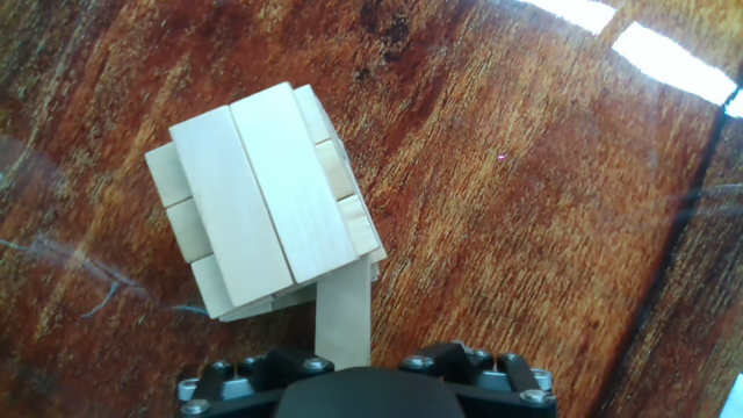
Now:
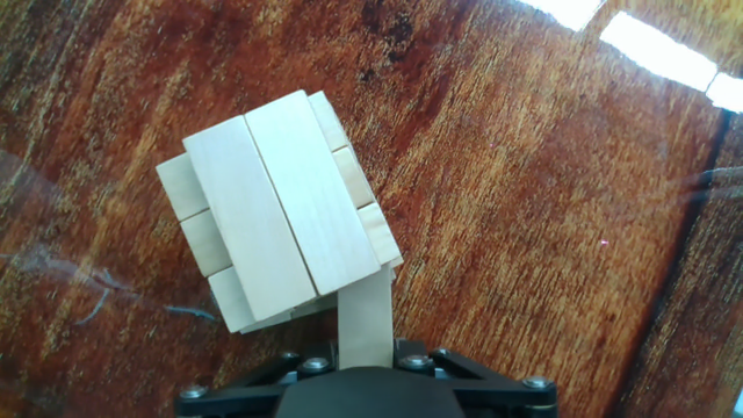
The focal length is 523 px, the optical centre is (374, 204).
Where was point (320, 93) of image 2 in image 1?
[307, 87]
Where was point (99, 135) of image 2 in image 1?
[100, 124]
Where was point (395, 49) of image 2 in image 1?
[391, 49]
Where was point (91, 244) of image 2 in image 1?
[87, 230]
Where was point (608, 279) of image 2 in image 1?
[593, 285]
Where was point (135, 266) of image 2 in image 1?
[128, 254]
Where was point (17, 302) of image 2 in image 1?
[14, 284]
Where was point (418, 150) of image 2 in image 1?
[409, 149]
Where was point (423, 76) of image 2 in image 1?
[417, 76]
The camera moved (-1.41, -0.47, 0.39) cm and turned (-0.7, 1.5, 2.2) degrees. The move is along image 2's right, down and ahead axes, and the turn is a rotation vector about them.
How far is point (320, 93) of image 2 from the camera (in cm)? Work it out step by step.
In image 1: (307, 87)
Lens distortion: small
Corrected for the turn = (307, 87) rotated by (0.7, -1.5, -2.2) degrees = (288, 83)
Disparity in x = 288 - 320 = -32 px
Pixels from centre = 288 - 374 = -86 px
Depth = (focal length * move right - pixels from centre * move ahead) / disparity = (523 * (-1.41) - (-86) * 0.39) / (-32) = (-737.43 - (-33.54)) / (-32) = -703.89 / (-32) = 22.0 cm
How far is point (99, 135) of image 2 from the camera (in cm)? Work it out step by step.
In image 1: (100, 124)
Lens distortion: small
Corrected for the turn = (100, 124) rotated by (0.7, -1.5, -2.2) degrees = (79, 127)
Disparity in x = 79 - 99 = -20 px
Pixels from centre = 79 - 374 = -295 px
Depth = (focal length * move right - pixels from centre * move ahead) / disparity = (523 * (-1.41) - (-295) * 0.39) / (-20) = (-737.43 - (-115.05)) / (-20) = -622.38 / (-20) = 31.1 cm
